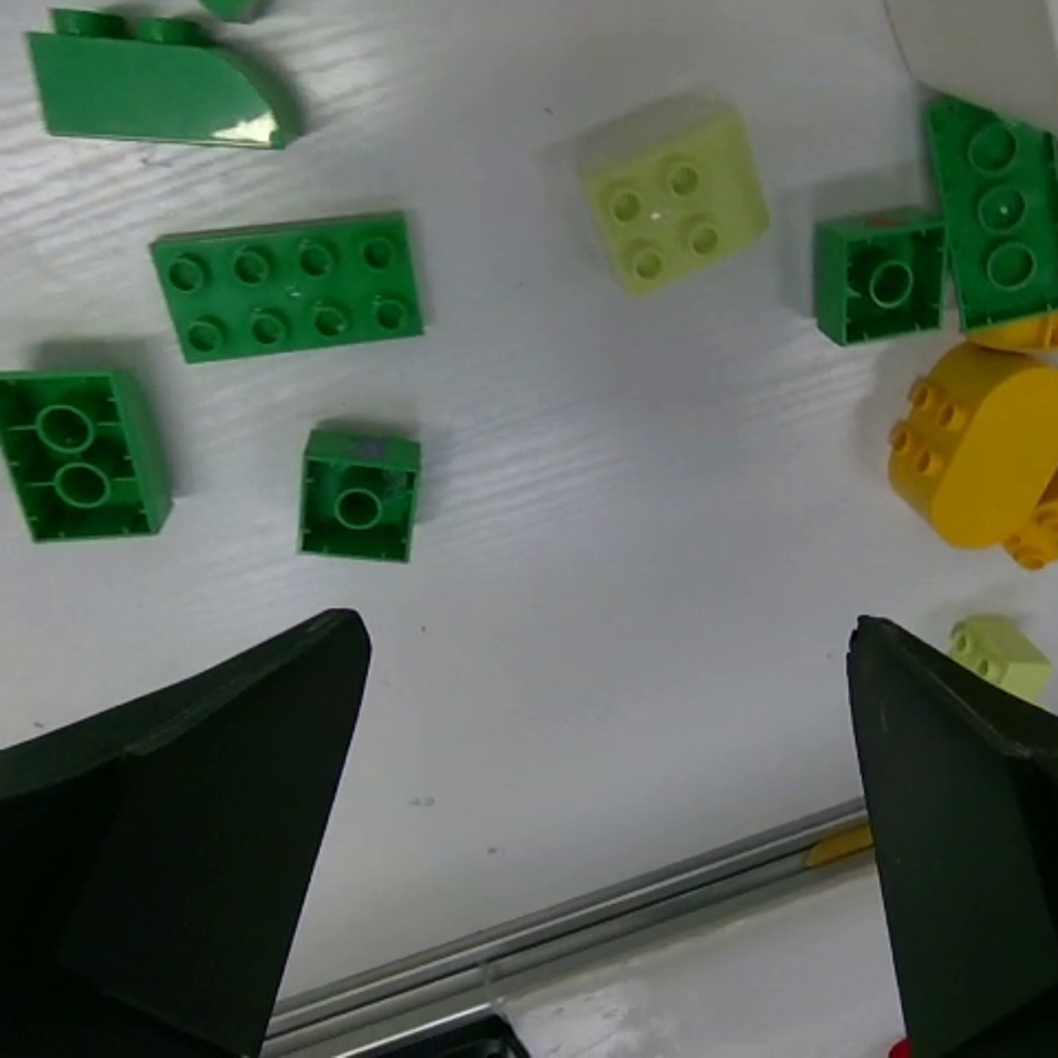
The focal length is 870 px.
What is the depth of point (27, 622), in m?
0.264
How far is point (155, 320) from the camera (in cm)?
22.9
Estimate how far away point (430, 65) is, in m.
0.213
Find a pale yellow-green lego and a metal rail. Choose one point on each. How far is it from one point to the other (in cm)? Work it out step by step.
Pale yellow-green lego: pixel (679, 203), depth ≈ 22.2 cm
Metal rail: pixel (435, 990), depth ≈ 39.4 cm
Gap across the image ≈ 31.1 cm
Depth gap = 39.4 − 22.2 = 17.2 cm
Total distance = √(gap across the image² + depth gap²) = √(31.1² + 17.2²) = 35.5 cm
